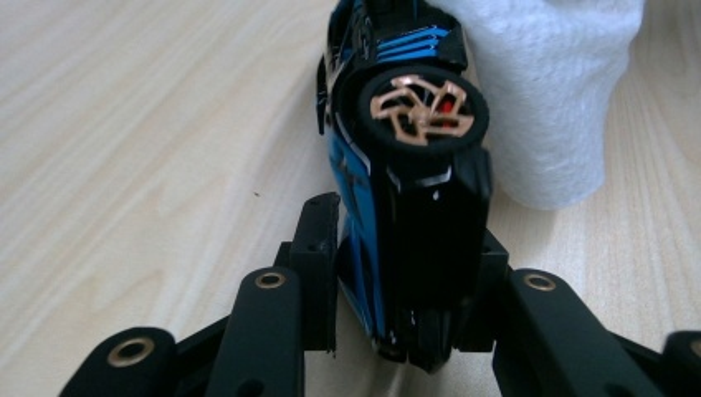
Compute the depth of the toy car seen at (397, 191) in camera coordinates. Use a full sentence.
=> The z-distance from the camera to the toy car seen at (397, 191) is 0.050 metres.
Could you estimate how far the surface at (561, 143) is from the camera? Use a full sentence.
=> The camera's distance to the surface at (561, 143) comes out to 0.096 metres.
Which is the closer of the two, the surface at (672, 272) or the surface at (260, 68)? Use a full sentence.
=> Comparing how far the surface at (672, 272) and the surface at (260, 68) are from the camera, the nearer is the surface at (672, 272).
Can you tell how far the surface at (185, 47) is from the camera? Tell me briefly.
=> The depth at the surface at (185, 47) is 0.192 metres.
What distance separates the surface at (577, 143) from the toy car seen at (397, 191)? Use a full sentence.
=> The distance from the surface at (577, 143) to the toy car seen at (397, 191) is 0.073 metres.
